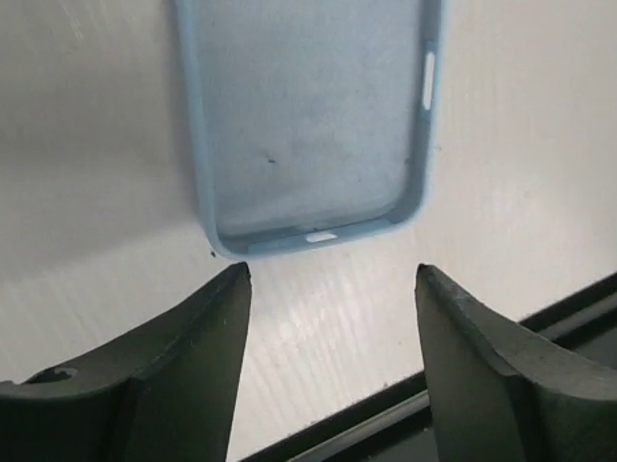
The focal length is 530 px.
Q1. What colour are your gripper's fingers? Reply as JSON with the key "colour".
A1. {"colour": "black"}

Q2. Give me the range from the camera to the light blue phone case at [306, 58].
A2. about 163 mm

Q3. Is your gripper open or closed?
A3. Your gripper is open.

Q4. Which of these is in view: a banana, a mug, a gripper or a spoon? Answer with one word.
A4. Gripper

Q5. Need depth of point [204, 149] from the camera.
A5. about 165 mm

